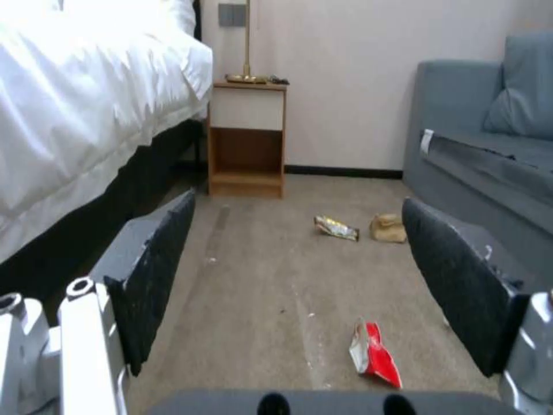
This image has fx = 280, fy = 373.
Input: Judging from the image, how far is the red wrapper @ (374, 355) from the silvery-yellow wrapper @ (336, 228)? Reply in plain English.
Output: Straight-line distance, the red wrapper @ (374, 355) to the silvery-yellow wrapper @ (336, 228): 0.59 metres.
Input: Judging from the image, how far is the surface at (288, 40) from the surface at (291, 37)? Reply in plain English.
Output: Straight-line distance, the surface at (288, 40) to the surface at (291, 37): 0.02 metres.
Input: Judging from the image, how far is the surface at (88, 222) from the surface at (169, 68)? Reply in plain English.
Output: Straight-line distance, the surface at (88, 222) to the surface at (169, 68): 0.54 metres.
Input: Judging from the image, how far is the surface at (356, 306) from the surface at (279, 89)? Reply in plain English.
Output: Straight-line distance, the surface at (356, 306) to the surface at (279, 89): 0.86 metres.
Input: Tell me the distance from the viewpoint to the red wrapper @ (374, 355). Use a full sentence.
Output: The red wrapper @ (374, 355) appears at a camera distance of 0.66 metres.
